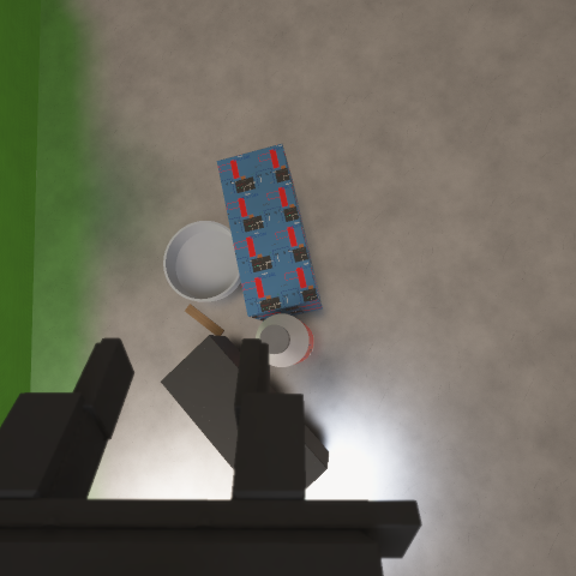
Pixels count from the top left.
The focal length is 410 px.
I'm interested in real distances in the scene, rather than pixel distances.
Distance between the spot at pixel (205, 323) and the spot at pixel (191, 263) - 9 cm
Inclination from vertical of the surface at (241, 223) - 90°
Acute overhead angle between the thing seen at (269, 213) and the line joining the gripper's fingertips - 77°
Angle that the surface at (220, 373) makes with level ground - 0°
